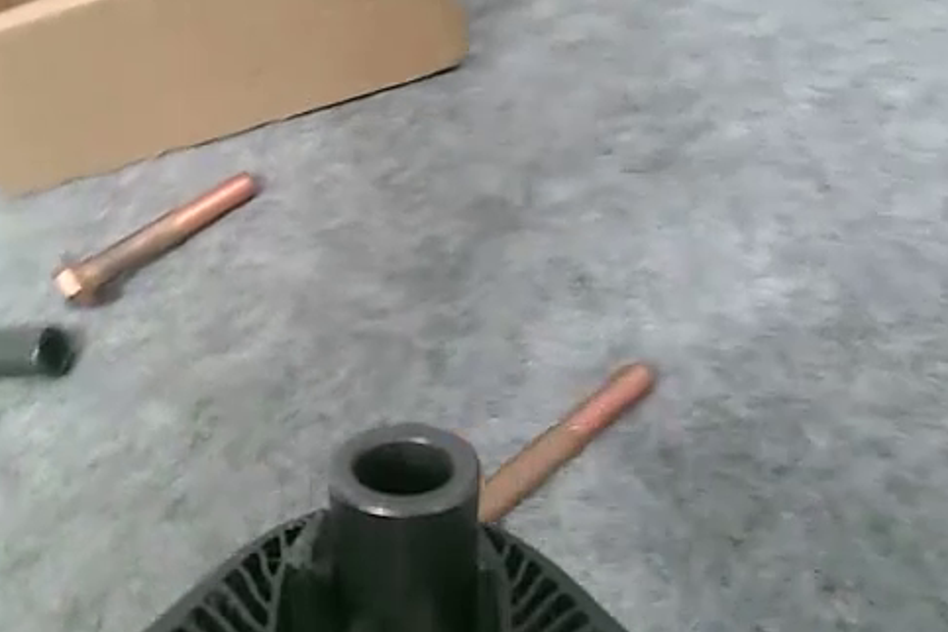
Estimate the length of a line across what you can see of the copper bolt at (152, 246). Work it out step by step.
Actual size ≈ 7.2 cm
Edge pixels: (62, 294), (257, 191)
Size in pixels = √((257 − 62)² + (294 − 191)²) = 221 px
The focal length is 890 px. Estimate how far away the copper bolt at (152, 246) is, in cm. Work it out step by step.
Depth = focal length × actual size / size in pixels = 890 × 7.2 / 221 = 29.0 cm
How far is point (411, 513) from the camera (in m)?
0.109
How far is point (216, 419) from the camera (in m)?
0.270
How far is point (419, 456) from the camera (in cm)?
12.4
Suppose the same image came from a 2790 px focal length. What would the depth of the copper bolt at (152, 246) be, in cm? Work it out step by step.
Depth = focal length × actual size / size in pixels = 2790 × 7.2 / 221 = 90.9 cm
